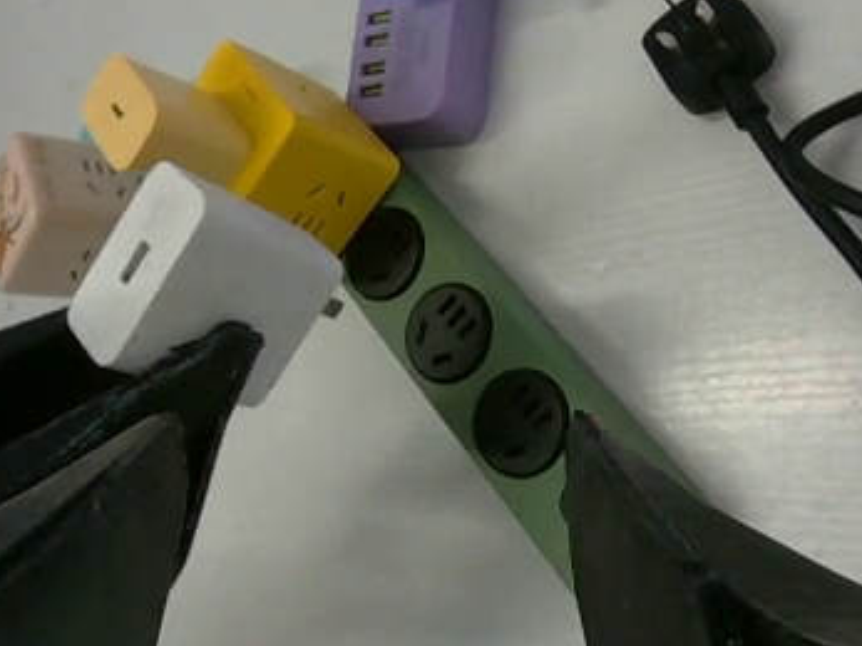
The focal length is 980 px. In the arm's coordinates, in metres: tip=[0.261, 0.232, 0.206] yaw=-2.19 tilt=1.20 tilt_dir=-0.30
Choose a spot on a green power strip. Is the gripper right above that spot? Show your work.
Green power strip: pixel (498, 373)
Where the gripper would land: (793, 491)
Offset right in the image ≈ -0.087 m
Offset up in the image ≈ 0.041 m
Image right, in the arm's axes = (cos(yaw), sin(yaw)) = (cos(-2.19), sin(-2.19)) = (-0.580, -0.814)
Image up, in the arm's axes = (-sin(yaw), cos(yaw)) = (0.814, -0.580)
Move = offset right × image right + offset up × image up = -0.087 × (-0.580, -0.814) + 0.041 × (0.814, -0.580) = (0.084, 0.047) m
Target = tip + move = (0.261, 0.232) + (0.084, 0.047) = (0.345, 0.279) m
Distance to move = √(0.084² + 0.047²) = 0.096 m
Lined up (within 0.02 m)? 0.096 ≥ 0.02, so no
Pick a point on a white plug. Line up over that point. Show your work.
White plug: pixel (195, 257)
Where the gripper would land: (793, 491)
Offset right in the image ≈ -0.098 m
Offset up in the image ≈ 0.057 m
Image right, in the arm's axes = (cos(yaw), sin(yaw)) = (cos(-2.19), sin(-2.19)) = (-0.580, -0.814)
Image up, in the arm's axes = (-sin(yaw), cos(yaw)) = (0.814, -0.580)
Move = offset right × image right + offset up × image up = -0.098 × (-0.580, -0.814) + 0.057 × (0.814, -0.580) = (0.103, 0.047) m
Target = tip + move = (0.261, 0.232) + (0.103, 0.047) = (0.364, 0.279) m
Distance to move = √(0.103² + 0.047²) = 0.113 m
Lined up before the move (within 0.02 m)? 0.113 ≥ 0.02, so no
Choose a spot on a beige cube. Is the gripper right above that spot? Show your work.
Beige cube: pixel (55, 200)
Where the gripper would land: (793, 491)
Offset right in the image ≈ -0.268 m
Offset up in the image ≈ 0.125 m
Image right, in the arm's axes = (cos(yaw), sin(yaw)) = (cos(-2.19), sin(-2.19)) = (-0.580, -0.814)
Image up, in the arm's axes = (-sin(yaw), cos(yaw)) = (0.814, -0.580)
Move = offset right × image right + offset up × image up = -0.268 × (-0.580, -0.814) + 0.125 × (0.814, -0.580) = (0.257, 0.146) m
Target = tip + move = (0.261, 0.232) + (0.257, 0.146) = (0.518, 0.378) m
Distance to move = √(0.257² + 0.146²) = 0.296 m
Lined up (within 0.02 m)? 0.296 ≥ 0.02, so no
